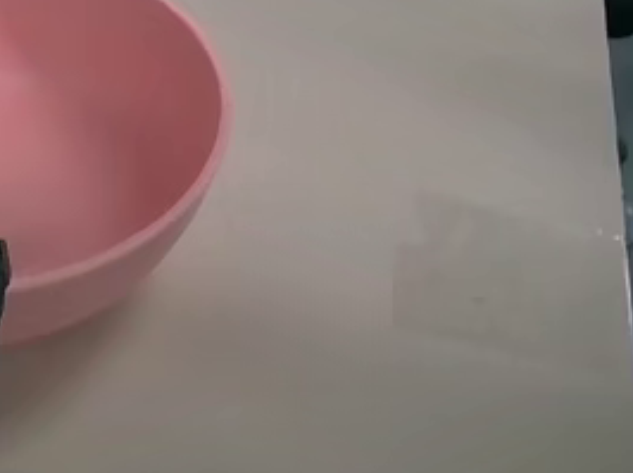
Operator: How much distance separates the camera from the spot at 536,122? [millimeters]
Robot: About 352 millimetres.
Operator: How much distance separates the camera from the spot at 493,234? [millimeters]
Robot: About 310 millimetres.
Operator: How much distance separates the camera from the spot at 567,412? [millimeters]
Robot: About 272 millimetres.
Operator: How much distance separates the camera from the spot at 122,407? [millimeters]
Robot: About 239 millimetres.
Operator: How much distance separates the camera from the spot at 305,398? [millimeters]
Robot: About 255 millimetres.
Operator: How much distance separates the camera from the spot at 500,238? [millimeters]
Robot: About 310 millimetres.
